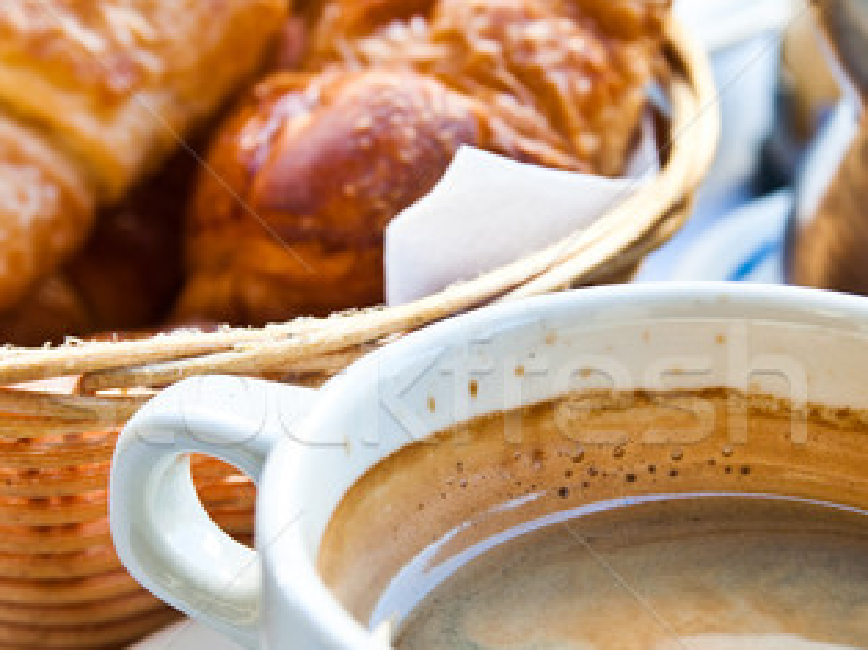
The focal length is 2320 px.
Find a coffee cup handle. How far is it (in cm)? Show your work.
Position in the image: (174, 502)
Edges: (183, 610), (210, 375)
Apparent span = sqrt((210 - 183)**2 + (610 - 375)**2) = 237 px
True span ~ 2.5 cm
Distance from the camera = focal length * true span / apparent span = 2320 * 2.5 / 237 = 24.5 cm
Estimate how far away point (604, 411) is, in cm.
27.2
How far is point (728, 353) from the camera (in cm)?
26.5
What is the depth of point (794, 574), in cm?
26.5
